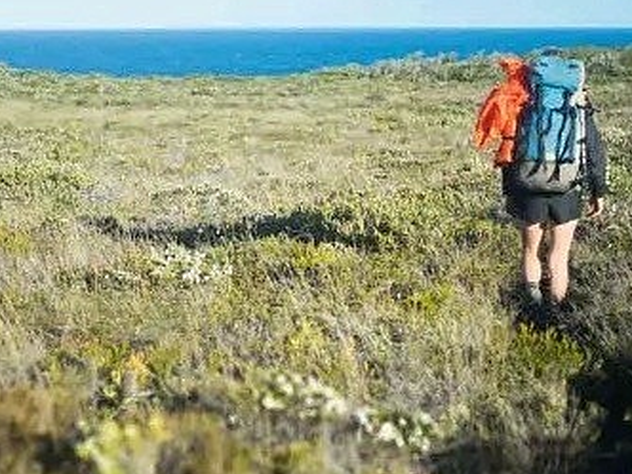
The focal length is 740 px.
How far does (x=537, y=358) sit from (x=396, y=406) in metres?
1.43

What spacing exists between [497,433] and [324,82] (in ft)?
151

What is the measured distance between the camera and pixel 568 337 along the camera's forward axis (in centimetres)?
591

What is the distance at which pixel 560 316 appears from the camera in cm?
661

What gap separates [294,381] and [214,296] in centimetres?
260

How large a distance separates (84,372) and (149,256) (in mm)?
2937

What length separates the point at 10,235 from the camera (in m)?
9.17

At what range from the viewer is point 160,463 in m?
3.50

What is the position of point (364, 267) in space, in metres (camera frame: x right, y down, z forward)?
(0.49, 0.31, 7.70)

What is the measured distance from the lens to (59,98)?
40512 millimetres

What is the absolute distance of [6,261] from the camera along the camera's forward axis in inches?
310

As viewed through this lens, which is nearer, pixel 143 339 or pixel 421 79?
pixel 143 339

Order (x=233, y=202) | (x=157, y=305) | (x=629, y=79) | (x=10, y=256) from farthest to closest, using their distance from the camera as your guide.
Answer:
(x=629, y=79)
(x=233, y=202)
(x=10, y=256)
(x=157, y=305)

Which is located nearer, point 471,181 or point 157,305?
point 157,305

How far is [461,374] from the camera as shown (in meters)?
5.30

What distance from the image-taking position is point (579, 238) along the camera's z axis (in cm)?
883

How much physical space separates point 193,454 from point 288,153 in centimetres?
1796

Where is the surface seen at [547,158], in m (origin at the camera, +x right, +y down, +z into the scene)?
(1.95, -0.67, 6.41)

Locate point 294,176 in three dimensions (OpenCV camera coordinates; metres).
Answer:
(-0.50, -1.37, 16.50)

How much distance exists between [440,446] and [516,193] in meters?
2.94

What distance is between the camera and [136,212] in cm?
1200

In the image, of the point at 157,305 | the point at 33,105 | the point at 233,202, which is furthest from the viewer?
the point at 33,105

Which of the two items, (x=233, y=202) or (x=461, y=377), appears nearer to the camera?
(x=461, y=377)
